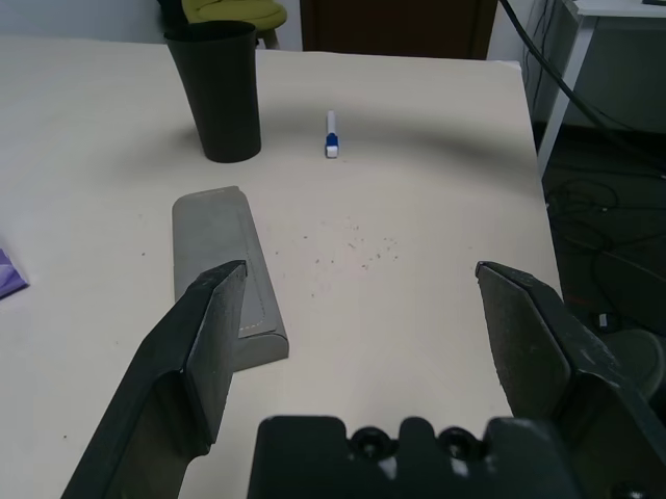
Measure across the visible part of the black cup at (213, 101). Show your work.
Actual size: about 13.2 cm
Edges: (209, 22), (216, 161)
Apparent size = sqrt((216 - 209)^2 + (161 - 22)^2) = 139 px
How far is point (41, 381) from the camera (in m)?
0.225
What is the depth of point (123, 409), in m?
0.070
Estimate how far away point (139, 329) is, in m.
0.252
